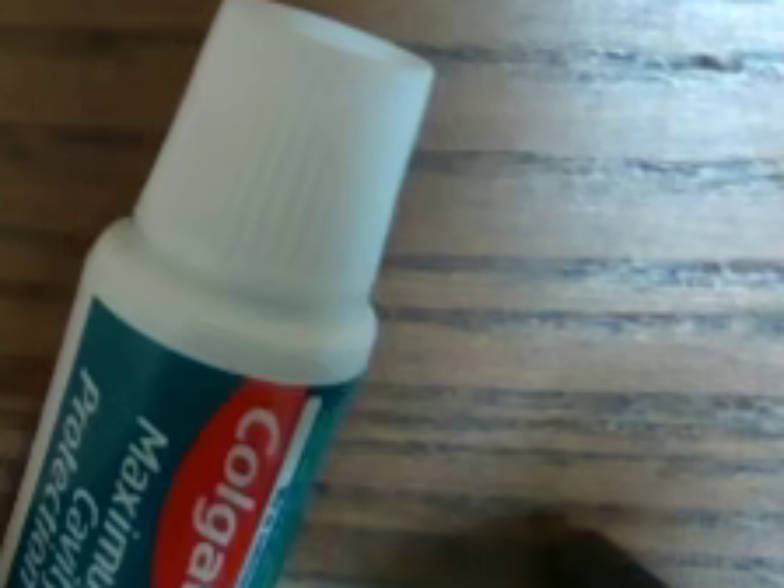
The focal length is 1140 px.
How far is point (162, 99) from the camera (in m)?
0.099
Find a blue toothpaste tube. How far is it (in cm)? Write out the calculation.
Location: (222, 316)
Edges: (53, 383), (317, 465)
Size in pixels = √((317 − 53)² + (465 − 383)²) = 276 px
Actual size ≈ 2.1 cm
Depth = focal length × actual size ÷ size in pixels = 1140 × 2.1 ÷ 276 = 8.7 cm
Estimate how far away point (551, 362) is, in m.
0.098
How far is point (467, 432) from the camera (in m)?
0.100
